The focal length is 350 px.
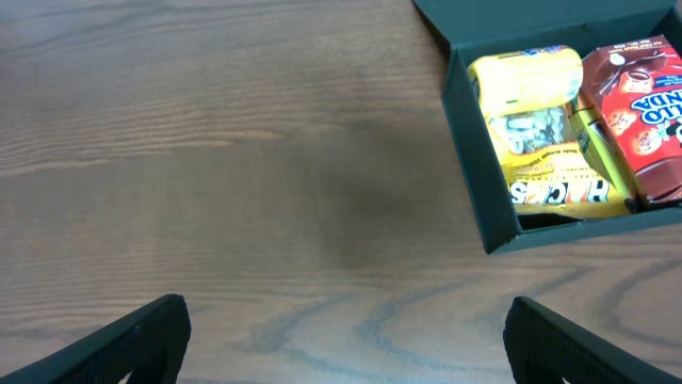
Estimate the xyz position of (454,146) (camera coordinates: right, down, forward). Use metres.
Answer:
(0.118, -0.050, 0.370)

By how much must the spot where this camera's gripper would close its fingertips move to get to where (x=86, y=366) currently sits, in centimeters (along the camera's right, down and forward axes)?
(-4.4, -0.3, -3.5)

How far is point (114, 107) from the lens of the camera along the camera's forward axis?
0.449 metres

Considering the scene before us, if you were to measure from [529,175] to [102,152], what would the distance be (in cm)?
48.2

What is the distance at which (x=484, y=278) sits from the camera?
0.322 metres

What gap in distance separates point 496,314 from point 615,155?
0.172 metres

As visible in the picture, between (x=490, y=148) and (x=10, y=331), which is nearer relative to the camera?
(x=490, y=148)

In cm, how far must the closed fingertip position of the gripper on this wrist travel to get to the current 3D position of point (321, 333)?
25.0

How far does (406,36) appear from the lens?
16.82 inches

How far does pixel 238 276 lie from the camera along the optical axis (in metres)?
0.353

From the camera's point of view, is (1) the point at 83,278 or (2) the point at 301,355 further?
(1) the point at 83,278

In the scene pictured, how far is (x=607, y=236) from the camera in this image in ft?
1.050

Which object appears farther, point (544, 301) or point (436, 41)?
point (436, 41)

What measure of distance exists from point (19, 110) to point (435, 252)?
57.4cm

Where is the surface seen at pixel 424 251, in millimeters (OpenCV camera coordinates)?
(78, 57, 337)

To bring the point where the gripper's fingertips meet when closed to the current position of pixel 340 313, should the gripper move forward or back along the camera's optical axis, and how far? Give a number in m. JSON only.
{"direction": "forward", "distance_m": 0.233}

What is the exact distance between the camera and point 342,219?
0.359 meters

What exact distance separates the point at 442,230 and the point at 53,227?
44.1cm

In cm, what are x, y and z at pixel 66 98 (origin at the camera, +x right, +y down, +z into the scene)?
(-37.7, -12.8, 46.5)

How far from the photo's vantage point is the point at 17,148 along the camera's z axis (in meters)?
0.447

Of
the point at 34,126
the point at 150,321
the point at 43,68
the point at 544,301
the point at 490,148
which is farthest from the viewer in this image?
the point at 43,68

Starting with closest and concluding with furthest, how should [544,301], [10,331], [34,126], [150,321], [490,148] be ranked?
[150,321]
[490,148]
[544,301]
[10,331]
[34,126]

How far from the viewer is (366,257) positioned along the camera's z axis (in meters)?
0.342

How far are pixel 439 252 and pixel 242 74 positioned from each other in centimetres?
32.2

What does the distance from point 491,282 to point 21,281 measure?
0.501 meters

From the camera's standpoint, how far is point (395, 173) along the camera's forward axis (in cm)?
36.8

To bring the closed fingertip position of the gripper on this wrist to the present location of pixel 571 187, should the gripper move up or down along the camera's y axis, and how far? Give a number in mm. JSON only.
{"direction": "up", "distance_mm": 39}
